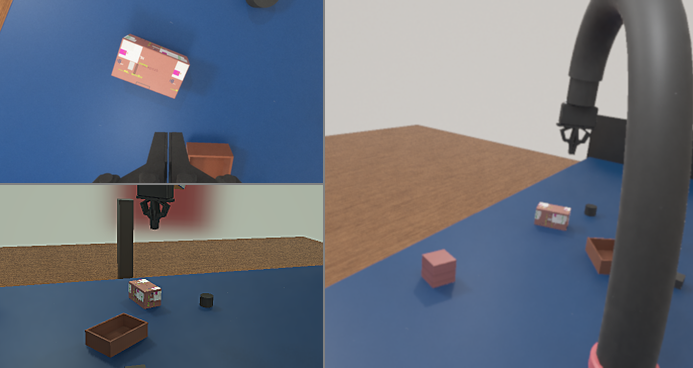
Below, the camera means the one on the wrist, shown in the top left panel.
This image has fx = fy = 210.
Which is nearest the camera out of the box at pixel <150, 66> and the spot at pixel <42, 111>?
box at pixel <150, 66>
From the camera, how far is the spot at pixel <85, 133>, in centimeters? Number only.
32.5
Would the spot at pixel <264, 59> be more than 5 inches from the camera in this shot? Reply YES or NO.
YES
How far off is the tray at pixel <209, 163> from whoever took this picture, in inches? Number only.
13.1
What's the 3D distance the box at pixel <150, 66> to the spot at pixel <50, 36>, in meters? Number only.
0.142
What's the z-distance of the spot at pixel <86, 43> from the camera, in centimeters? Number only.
27.3
